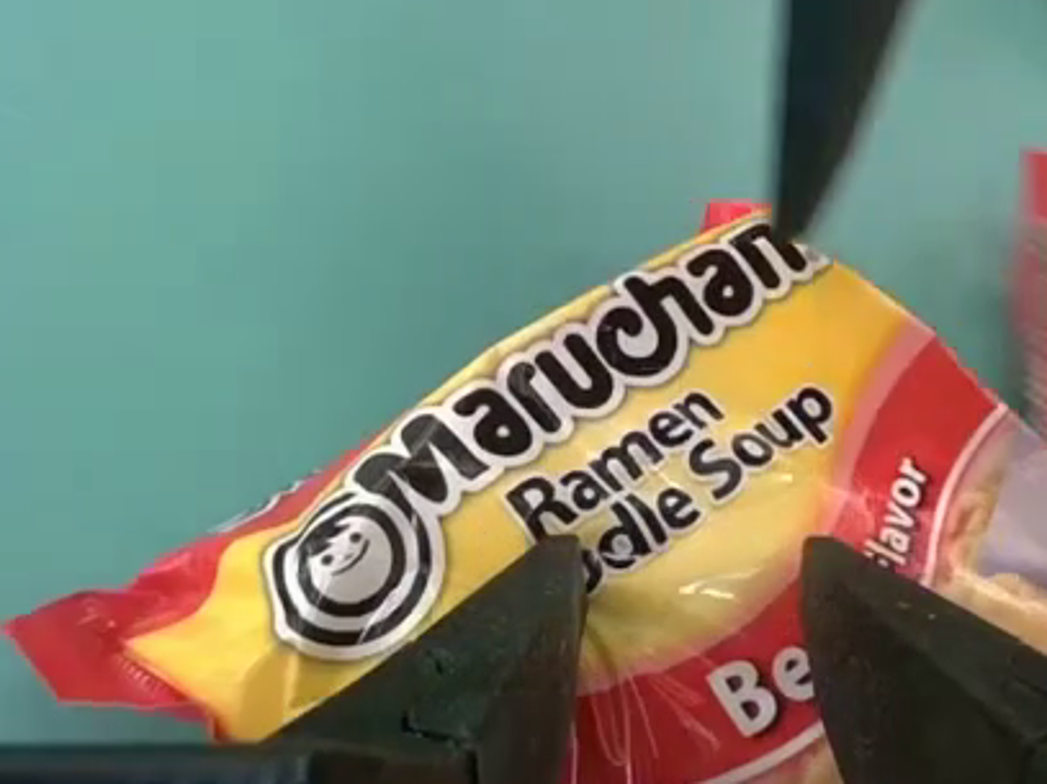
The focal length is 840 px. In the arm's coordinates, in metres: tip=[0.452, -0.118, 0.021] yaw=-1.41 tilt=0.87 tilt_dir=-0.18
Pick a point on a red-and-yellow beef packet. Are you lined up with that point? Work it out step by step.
Red-and-yellow beef packet: at (608, 535)
Going straight down, the gripper lands at: (690, 573)
Error right in the picture ≈ -0.012 m
Error up in the picture ≈ 0.004 m
Picture right, in the arm's axes = (cos(yaw), sin(yaw)) = (cos(-1.41), sin(-1.41)) = (0.160, -0.987)
Picture up, in the arm's axes = (-sin(yaw), cos(yaw)) = (0.987, 0.160)
Move = error right × picture right + error up × picture up = -0.012 × (0.160, -0.987) + 0.004 × (0.987, 0.160) = (0.002, 0.012) m
Goal = tip + move = (0.452, -0.118) + (0.002, 0.012) = (0.454, -0.106) m
Distance to move = √(0.002² + 0.012²) = 0.012 m
Lined up (within 0.02 m)? 0.012 < 0.02, so yes
